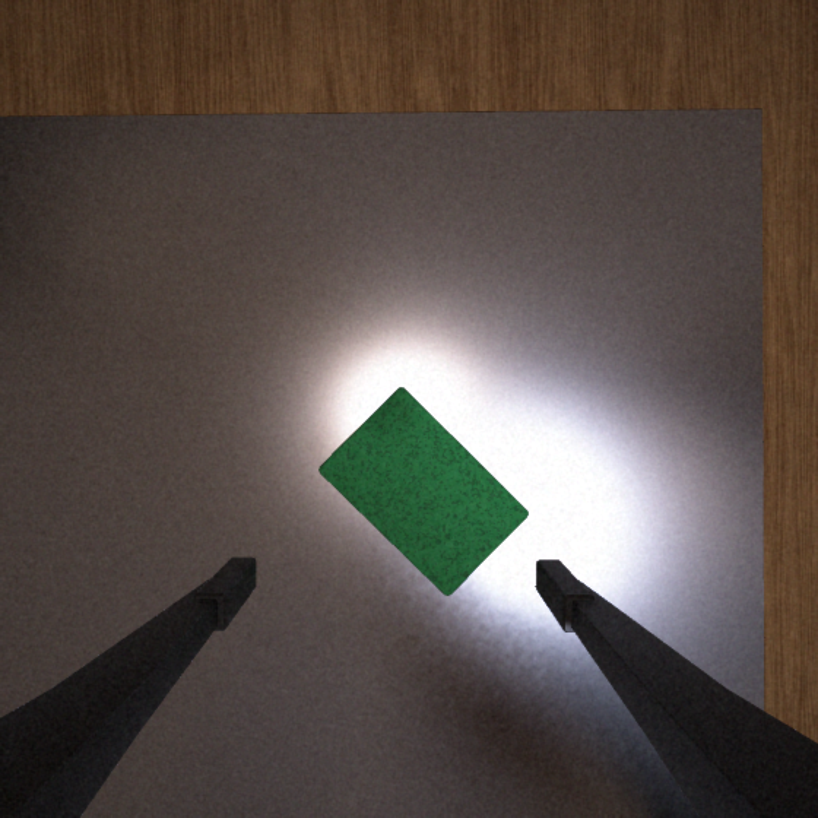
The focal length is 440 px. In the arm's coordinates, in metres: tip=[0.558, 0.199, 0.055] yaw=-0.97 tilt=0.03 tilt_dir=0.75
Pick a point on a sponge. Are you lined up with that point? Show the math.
Sponge: pixel (424, 491)
Where the gripper would land: (398, 489)
Offset right in the image ≈ 0.015 m
Offset up in the image ≈ -0.002 m
Image right, in the arm's axes = (cos(yaw), sin(yaw)) = (cos(-0.97), sin(-0.97)) = (0.565, -0.825)
Image up, in the arm's axes = (-sin(yaw), cos(yaw)) = (0.825, 0.565)
Move = offset right × image right + offset up × image up = 0.015 × (0.565, -0.825) + (-0.002) × (0.825, 0.565) = (0.007, -0.014) m
Goal = tip + move = (0.558, 0.199) + (0.007, -0.014) = (0.565, 0.185) m
Length of the move = √(0.007² + (-0.014)²) = 0.016 m
Lined up (within 0.02 m)? 0.016 < 0.02, so yes
